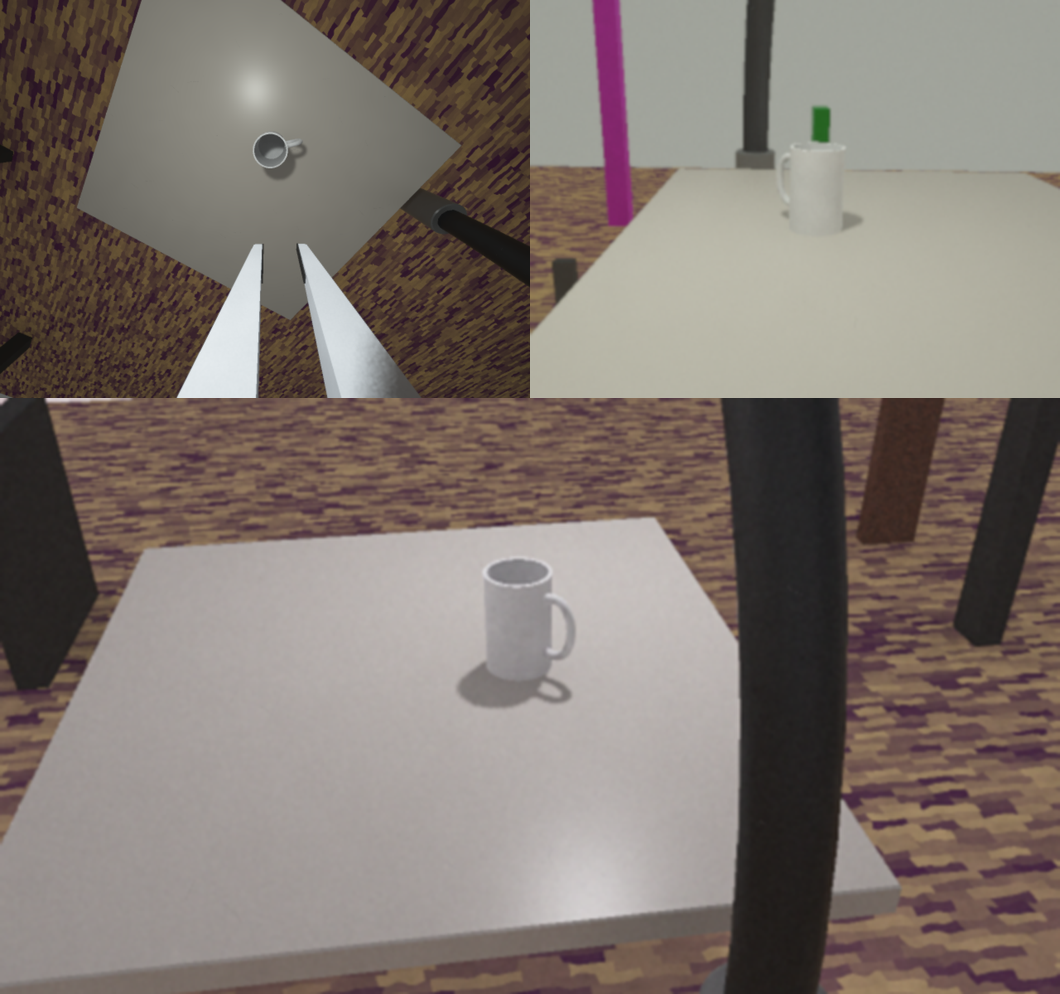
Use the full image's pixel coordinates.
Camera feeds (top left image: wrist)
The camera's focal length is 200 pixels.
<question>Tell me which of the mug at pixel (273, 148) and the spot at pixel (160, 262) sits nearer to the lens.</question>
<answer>That would be the mug at pixel (273, 148).</answer>
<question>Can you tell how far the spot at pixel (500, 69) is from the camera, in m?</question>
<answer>It's about 1.109 metres away.</answer>
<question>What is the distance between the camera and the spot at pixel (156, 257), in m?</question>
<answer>Approximately 1.675 metres.</answer>
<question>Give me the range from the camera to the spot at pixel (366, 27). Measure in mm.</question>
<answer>Somewhere near 1075 millimetres.</answer>
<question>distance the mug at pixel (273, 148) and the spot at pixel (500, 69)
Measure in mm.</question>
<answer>Estimated: 1543 millimetres.</answer>
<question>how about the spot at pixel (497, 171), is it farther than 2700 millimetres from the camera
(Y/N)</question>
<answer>N</answer>
